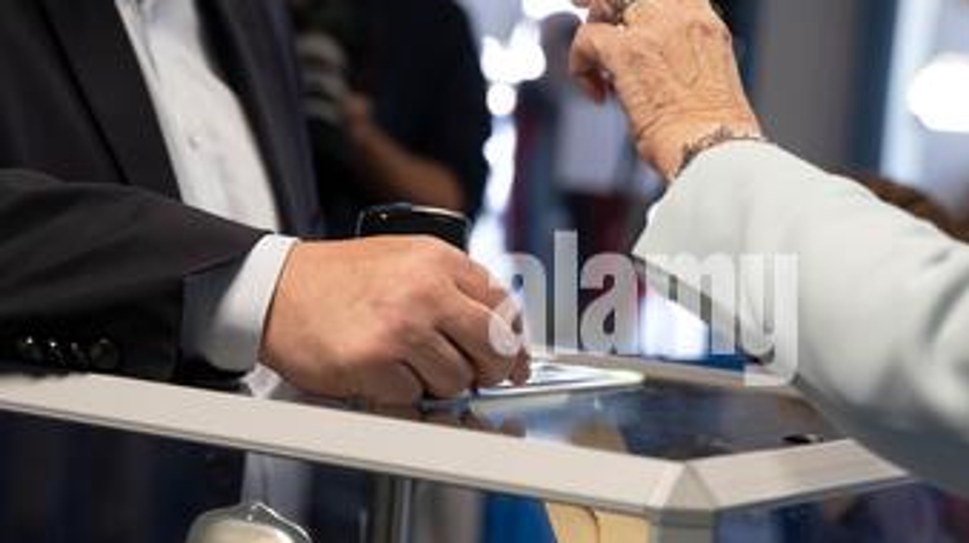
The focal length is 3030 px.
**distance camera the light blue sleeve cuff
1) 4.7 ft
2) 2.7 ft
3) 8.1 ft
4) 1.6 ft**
1) 4.7 ft

